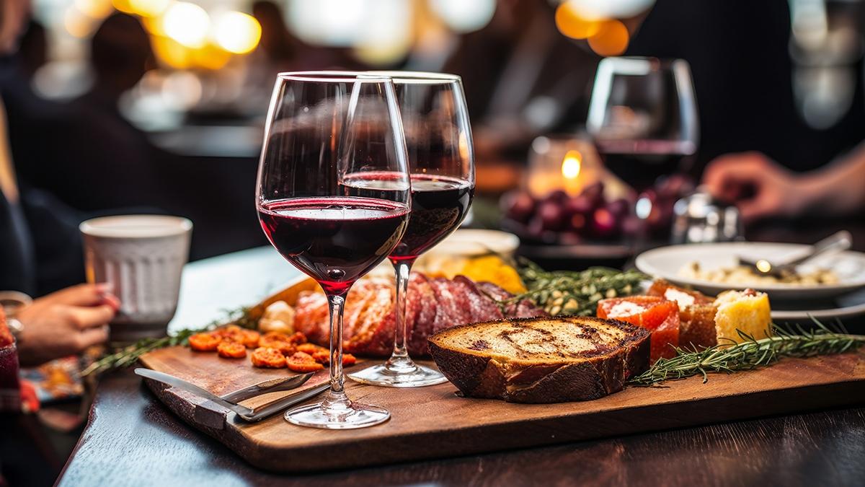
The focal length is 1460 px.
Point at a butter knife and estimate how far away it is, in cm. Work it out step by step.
Position in the image: (244, 392)
Opposite edges: (135, 371), (325, 389)
Apparent size = √((325 - 135)² + (389 - 371)²) = 191 px
Physical size ≈ 11.1 cm
Depth = focal length × physical size / apparent size = 1460 × 11.1 / 191 = 84.8 cm
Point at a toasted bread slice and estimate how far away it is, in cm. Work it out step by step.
Position in the image: (541, 358)
Opposite edges: (434, 360), (647, 356)
Apparent size = √((647 - 434)² + (360 - 356)²) = 213 px
Physical size ≈ 12.7 cm
Depth = focal length × physical size / apparent size = 1460 × 12.7 / 213 = 87.1 cm
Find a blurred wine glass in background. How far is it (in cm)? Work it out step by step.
Position in the image: (647, 132)
Opposite edges: (633, 57), (666, 237)
Apparent size = √((666 - 633)² + (237 - 57)²) = 183 px
Physical size ≈ 16.4 cm
Depth = focal length × physical size / apparent size = 1460 × 16.4 / 183 = 130.8 cm
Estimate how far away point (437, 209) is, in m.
0.910
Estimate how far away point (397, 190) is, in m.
0.816
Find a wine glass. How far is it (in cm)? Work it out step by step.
Position in the image: (323, 206)
Opposite edges: (330, 71), (338, 427)
Apparent size = √((338 - 330)² + (427 - 71)²) = 356 px
Physical size ≈ 19.9 cm
Depth = focal length × physical size / apparent size = 1460 × 19.9 / 356 = 81.6 cm
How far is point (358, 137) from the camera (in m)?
0.809
